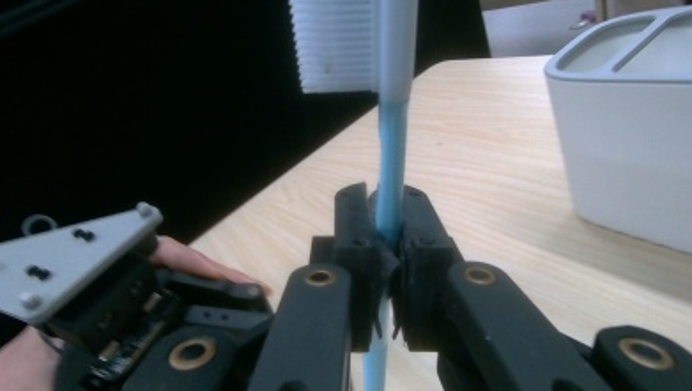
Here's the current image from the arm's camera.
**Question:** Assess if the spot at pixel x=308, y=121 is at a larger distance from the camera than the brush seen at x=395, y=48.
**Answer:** yes

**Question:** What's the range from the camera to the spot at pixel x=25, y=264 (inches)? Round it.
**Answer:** 6 inches

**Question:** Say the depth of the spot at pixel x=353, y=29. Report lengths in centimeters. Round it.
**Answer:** 7 centimeters

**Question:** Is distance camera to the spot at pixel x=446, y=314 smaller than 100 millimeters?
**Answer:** yes

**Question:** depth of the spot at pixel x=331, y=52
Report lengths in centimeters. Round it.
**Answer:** 7 centimeters

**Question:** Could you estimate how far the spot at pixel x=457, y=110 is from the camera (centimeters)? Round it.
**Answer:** 48 centimeters

